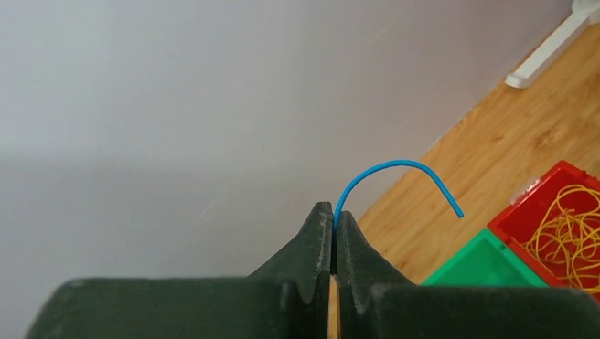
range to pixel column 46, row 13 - 42.6 centimeters
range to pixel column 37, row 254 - 54.9 centimeters
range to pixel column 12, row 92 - 45.2 centimeters
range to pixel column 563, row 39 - 59.6 centimeters
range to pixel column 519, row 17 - 61.1 centimeters
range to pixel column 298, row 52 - 52.9 centimeters
